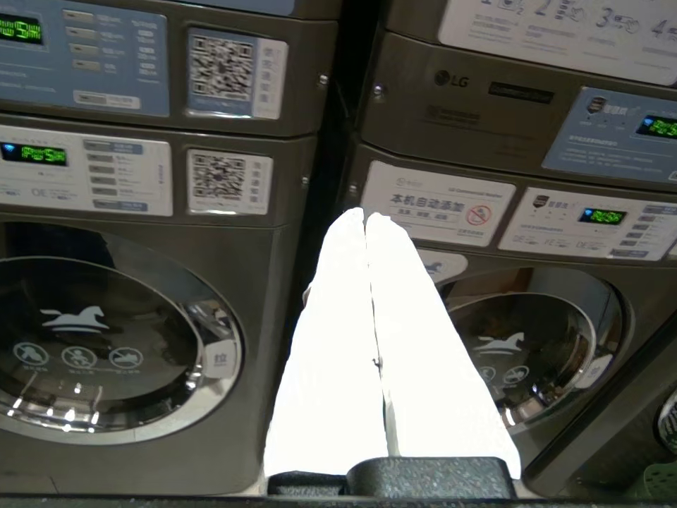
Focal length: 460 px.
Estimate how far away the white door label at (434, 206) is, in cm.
63.4
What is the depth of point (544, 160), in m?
0.574
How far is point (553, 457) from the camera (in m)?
1.192
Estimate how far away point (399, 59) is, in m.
0.500
